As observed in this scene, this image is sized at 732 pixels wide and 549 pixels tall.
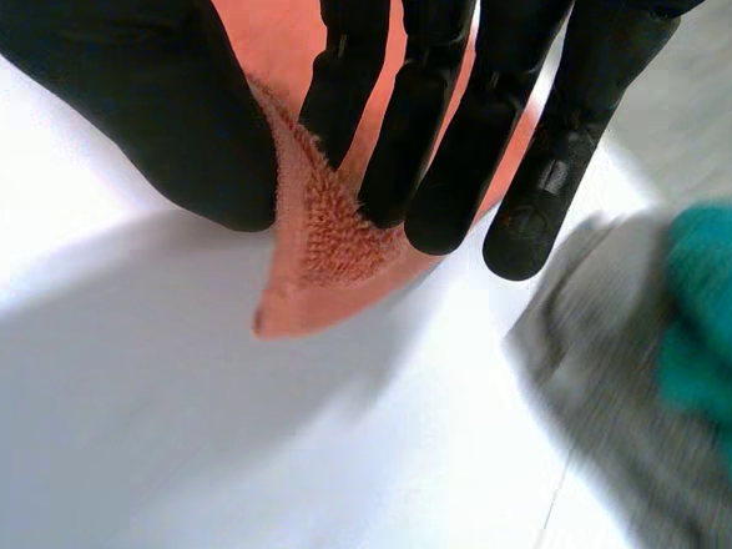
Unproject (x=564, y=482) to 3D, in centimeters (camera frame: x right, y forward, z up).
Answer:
(9.1, 22.6, -9.5)

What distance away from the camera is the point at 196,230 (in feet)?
0.578

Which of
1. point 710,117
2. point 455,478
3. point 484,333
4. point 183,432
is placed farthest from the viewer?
point 710,117

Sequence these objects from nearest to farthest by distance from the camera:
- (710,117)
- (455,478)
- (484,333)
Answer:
(455,478)
(484,333)
(710,117)

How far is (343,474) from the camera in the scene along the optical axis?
0.166 m

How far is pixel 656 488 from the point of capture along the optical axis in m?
0.224

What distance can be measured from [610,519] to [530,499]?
2.13 inches

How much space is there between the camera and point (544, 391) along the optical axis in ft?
0.753

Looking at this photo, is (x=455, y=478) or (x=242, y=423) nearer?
(x=242, y=423)

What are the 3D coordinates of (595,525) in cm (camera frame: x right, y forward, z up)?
(10.5, 22.5, -11.5)

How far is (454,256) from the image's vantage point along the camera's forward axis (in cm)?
25.8

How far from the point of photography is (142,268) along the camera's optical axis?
0.516 ft

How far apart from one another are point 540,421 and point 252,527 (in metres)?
0.148

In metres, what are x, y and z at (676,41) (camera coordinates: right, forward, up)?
(0.323, 0.503, 0.242)

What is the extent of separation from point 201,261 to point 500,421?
14.7cm

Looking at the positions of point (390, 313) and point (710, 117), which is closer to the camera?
point (390, 313)

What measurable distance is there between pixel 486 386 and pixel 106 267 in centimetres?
16.5

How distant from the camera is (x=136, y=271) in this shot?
0.511 ft

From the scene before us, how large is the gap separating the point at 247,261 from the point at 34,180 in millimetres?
72

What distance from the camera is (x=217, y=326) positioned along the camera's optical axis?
0.538 ft

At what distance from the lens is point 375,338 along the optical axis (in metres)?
0.202

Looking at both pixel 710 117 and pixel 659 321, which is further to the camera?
pixel 710 117

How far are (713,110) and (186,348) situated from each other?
58.5 centimetres
